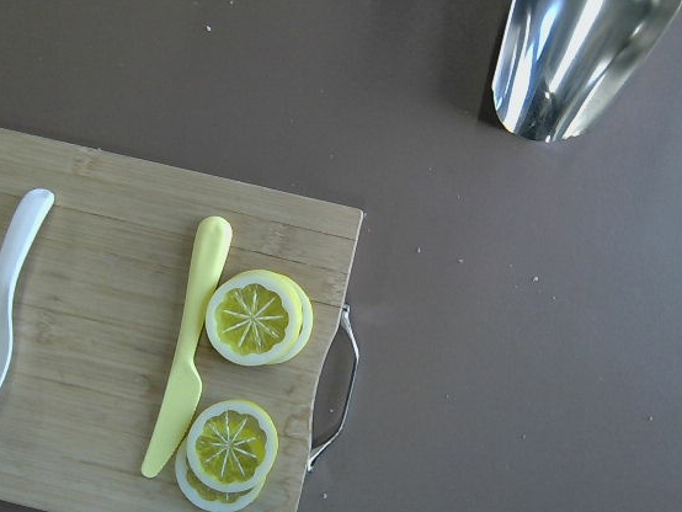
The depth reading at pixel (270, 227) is 370 mm.
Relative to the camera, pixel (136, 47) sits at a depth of 389 mm.
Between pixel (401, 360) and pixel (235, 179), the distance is 167 mm.
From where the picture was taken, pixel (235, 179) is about 387 mm away.
